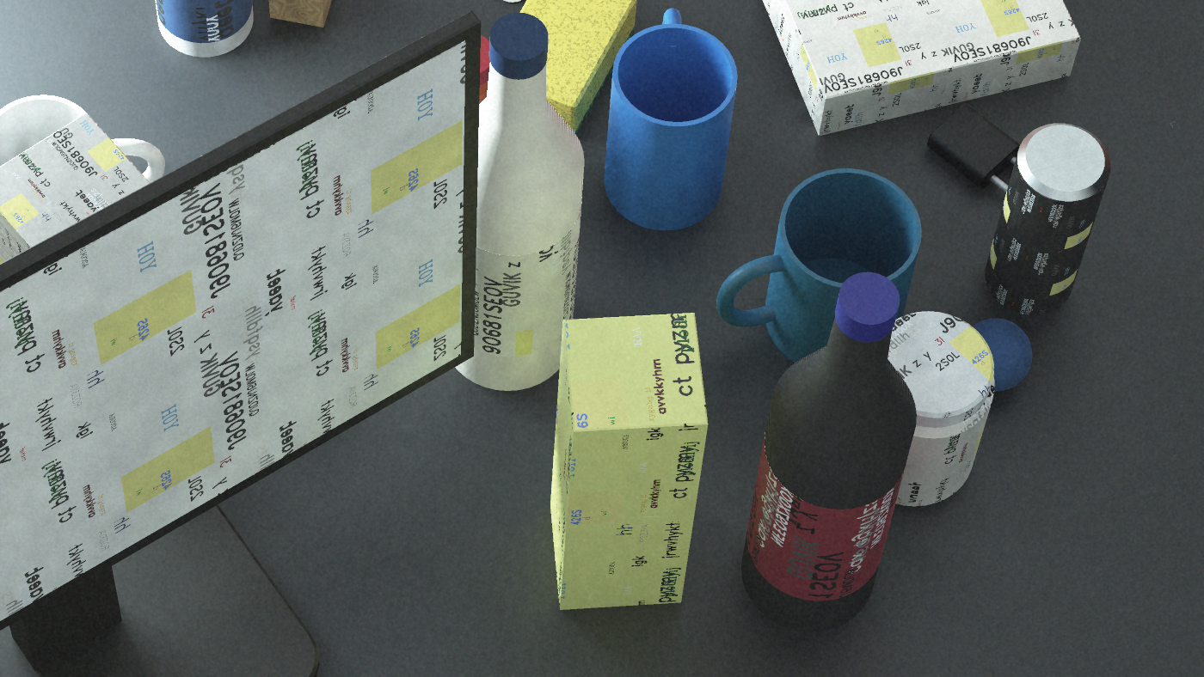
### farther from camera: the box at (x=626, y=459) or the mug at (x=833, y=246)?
mug

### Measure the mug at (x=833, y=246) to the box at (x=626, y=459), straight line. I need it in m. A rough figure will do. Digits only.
0.3

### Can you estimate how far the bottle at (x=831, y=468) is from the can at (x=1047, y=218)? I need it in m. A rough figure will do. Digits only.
0.3

